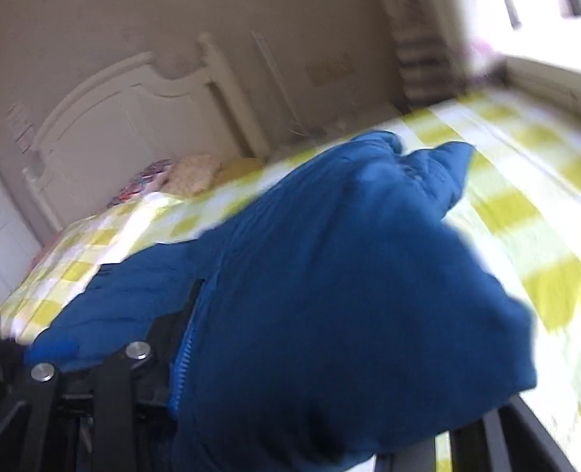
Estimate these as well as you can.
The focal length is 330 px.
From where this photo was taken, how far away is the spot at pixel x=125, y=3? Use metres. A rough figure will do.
It's 1.06 m away.
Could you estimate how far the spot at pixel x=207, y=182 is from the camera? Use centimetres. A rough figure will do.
124 cm or so.
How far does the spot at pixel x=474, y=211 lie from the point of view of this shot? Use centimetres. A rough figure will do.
30 cm.
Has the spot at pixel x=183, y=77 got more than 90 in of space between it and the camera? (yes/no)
no
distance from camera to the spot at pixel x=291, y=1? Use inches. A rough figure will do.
Roughly 41 in.
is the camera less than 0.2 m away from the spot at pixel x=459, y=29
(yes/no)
no
